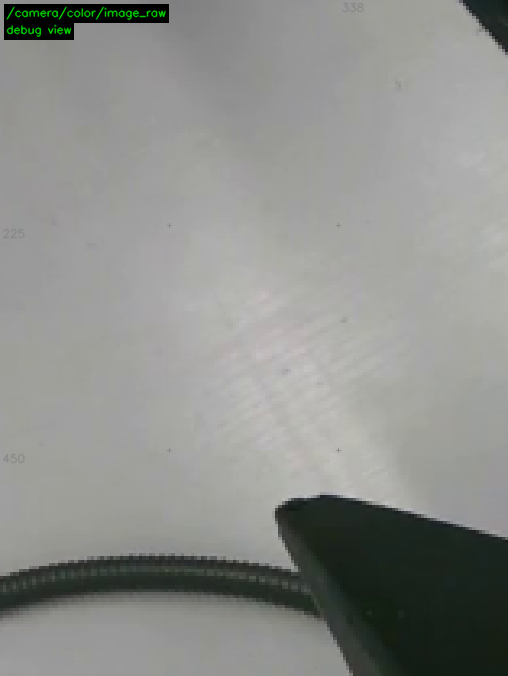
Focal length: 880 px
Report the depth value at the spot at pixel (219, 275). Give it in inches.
15.6 inches.
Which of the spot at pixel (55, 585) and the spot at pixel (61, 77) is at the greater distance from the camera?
The spot at pixel (61, 77).
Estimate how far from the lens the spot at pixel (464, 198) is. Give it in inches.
15.4 inches.
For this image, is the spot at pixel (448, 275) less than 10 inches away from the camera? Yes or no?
No.
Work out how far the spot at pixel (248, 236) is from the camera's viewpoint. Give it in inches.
15.7 inches.
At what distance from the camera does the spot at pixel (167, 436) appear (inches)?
14.9 inches.
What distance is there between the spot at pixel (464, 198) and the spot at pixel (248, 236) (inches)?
3.8 inches.
